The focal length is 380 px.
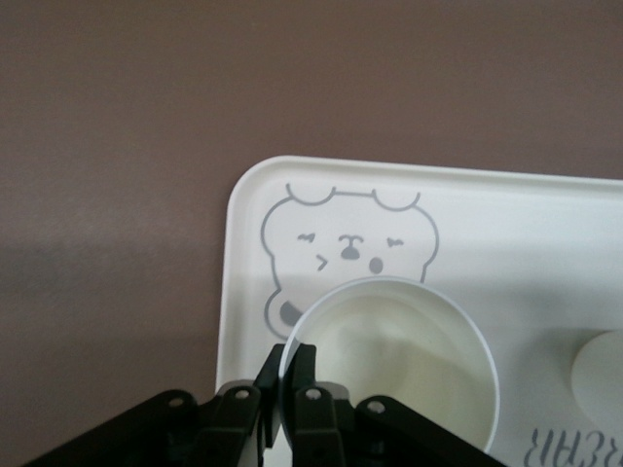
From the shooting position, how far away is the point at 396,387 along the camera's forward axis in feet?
0.661

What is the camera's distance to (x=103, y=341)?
0.214 m

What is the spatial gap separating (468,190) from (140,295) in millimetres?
200

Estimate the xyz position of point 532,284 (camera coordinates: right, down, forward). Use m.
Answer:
(0.129, 0.027, 0.221)

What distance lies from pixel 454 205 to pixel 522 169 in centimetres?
5.0

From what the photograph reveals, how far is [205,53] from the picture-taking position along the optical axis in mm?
223

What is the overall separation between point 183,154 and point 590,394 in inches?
10.38

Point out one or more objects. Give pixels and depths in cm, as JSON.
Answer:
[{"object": "tray", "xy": [545, 224], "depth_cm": 22.2}]

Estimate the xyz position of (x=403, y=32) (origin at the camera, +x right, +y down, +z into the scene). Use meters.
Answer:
(0.054, -0.125, 0.228)

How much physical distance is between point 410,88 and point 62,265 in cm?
22.9

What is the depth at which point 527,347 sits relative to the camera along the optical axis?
0.219 metres

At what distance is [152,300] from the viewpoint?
21.6 cm

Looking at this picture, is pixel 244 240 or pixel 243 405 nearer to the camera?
pixel 243 405

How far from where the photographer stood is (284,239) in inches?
8.47

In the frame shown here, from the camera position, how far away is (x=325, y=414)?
4.19 inches

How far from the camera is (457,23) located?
0.229 meters

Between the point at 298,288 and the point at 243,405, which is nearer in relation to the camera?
the point at 243,405
